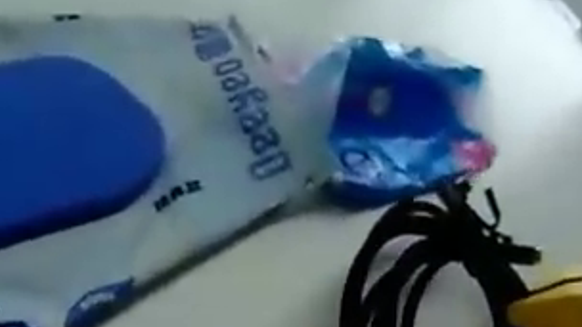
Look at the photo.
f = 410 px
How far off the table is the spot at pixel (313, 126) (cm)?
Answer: 2.4
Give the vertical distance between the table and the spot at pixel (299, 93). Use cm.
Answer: 2.6
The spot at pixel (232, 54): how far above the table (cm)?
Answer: 1.9
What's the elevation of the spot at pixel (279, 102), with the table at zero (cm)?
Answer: 2.2
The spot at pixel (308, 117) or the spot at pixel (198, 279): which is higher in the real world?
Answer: spot at pixel (308, 117)
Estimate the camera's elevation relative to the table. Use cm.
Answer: 12.9
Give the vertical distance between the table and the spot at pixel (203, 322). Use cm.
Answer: 0.0
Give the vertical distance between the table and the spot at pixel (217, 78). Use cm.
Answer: 1.5
